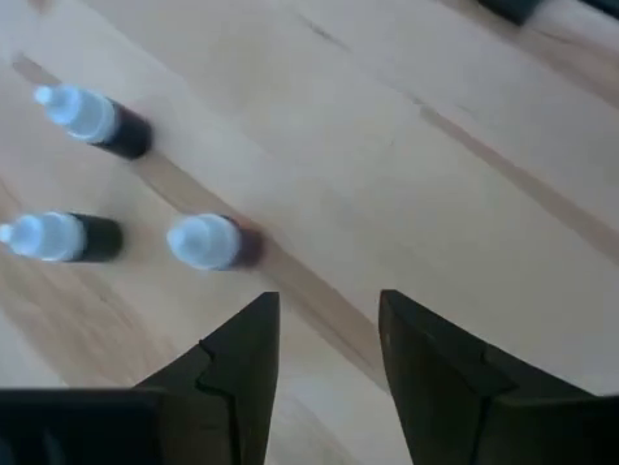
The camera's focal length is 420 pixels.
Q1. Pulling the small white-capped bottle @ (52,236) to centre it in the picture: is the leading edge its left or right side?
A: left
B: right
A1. B

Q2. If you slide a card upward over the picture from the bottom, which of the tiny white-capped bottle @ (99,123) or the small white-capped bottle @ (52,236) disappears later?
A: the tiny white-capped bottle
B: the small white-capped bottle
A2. A

